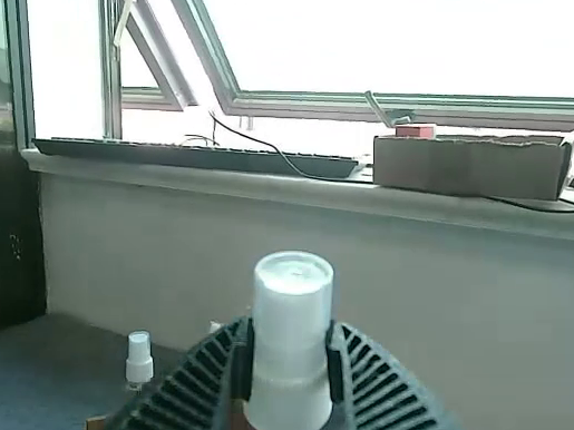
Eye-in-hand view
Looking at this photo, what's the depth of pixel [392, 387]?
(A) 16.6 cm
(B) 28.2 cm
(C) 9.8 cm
C
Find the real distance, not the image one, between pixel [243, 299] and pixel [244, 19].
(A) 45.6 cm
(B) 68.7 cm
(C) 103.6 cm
A
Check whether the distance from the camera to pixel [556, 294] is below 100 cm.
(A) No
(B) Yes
B
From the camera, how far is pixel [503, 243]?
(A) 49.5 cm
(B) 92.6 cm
A
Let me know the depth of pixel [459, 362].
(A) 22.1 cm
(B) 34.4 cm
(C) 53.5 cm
C
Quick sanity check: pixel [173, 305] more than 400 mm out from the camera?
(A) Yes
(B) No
A
